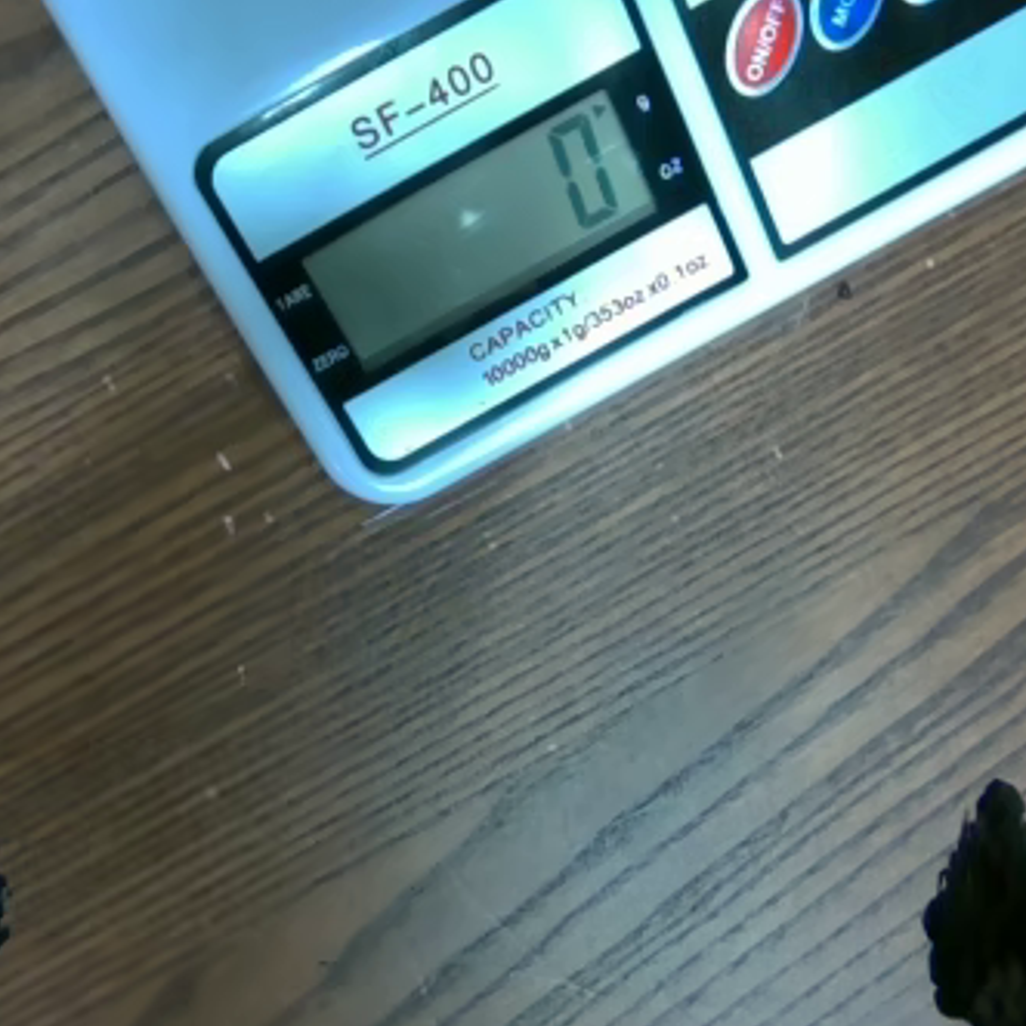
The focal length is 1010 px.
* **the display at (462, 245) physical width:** 0.7 in
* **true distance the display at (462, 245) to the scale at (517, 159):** 0.6 in
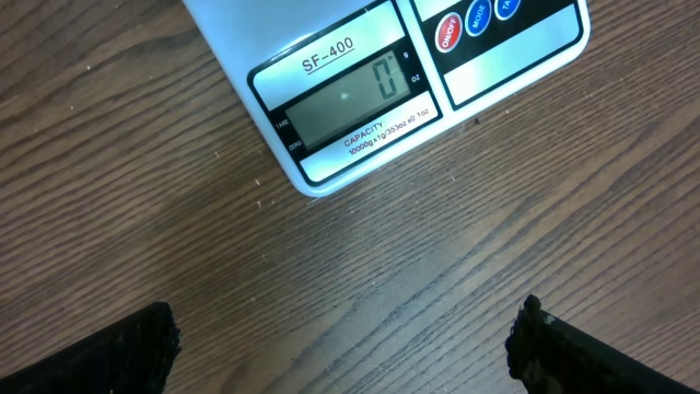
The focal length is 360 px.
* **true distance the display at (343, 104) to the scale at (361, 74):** 0.6 in
